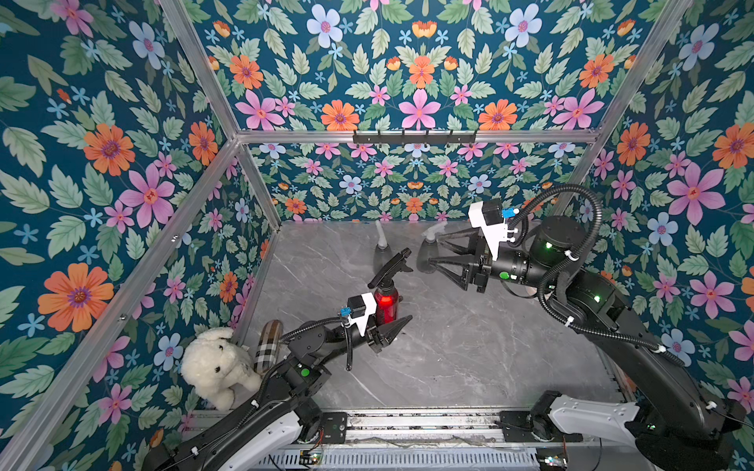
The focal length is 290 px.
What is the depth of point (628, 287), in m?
0.870
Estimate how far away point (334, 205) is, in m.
1.201
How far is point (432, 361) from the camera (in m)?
0.867
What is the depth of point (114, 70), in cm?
57.3
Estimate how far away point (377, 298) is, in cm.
53.5
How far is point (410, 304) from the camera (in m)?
0.981
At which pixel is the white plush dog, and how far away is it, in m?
(213, 366), 0.680 m
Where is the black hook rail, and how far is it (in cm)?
(379, 139), 93.4 cm
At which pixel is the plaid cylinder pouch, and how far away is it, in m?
(267, 352), 0.848 m
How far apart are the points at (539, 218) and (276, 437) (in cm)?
121.4
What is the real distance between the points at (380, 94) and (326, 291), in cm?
66.8
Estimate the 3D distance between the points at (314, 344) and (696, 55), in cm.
104.3
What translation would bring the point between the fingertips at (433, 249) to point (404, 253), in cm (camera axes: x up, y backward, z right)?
-0.8, 2.2, -5.2
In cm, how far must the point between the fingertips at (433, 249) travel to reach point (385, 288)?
11.2
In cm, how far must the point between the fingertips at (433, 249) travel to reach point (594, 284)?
25.1
